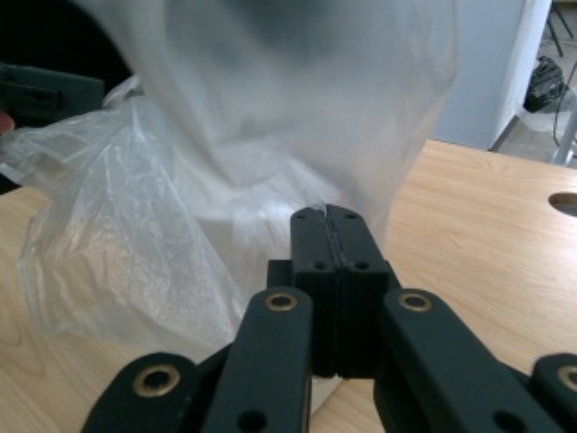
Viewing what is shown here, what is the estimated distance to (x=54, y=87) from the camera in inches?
7.75

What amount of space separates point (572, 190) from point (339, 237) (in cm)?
43.1

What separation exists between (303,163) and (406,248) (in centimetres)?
23.2

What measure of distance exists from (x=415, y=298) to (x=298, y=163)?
8.1 centimetres

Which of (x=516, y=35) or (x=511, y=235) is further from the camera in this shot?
(x=516, y=35)

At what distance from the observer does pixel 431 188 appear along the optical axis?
1.407 feet

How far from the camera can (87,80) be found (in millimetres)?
201

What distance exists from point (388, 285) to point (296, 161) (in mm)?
75

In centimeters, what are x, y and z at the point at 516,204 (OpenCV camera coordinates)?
(23.2, -1.2, 39.6)

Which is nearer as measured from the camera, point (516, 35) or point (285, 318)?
point (285, 318)

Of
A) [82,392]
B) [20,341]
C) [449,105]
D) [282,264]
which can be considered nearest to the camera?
[282,264]

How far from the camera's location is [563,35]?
3.471 metres

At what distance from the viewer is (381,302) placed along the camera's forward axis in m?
0.073

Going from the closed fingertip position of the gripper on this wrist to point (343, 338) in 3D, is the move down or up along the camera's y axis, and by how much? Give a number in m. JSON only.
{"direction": "down", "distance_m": 0.018}

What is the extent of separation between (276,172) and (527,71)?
226.6 centimetres

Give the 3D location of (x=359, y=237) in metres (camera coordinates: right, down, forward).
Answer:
(0.017, 0.005, 0.093)

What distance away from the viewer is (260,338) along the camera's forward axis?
0.061 metres

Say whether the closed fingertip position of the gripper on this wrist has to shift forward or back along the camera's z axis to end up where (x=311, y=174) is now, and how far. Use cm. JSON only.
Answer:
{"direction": "forward", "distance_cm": 3.0}

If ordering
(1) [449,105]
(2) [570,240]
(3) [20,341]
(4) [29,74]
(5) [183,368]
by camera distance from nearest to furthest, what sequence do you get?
(5) [183,368] → (4) [29,74] → (3) [20,341] → (2) [570,240] → (1) [449,105]

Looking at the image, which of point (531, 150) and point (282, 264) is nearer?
point (282, 264)

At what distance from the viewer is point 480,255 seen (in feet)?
1.097

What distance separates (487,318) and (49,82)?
30.7 centimetres

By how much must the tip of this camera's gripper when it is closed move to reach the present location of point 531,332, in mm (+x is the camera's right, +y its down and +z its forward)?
(156, 73, 153)

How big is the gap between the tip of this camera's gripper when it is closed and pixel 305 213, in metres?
0.011

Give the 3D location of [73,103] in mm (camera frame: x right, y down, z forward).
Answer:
(-111, -58, 202)

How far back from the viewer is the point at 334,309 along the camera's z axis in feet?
0.261

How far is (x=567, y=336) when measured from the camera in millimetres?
261
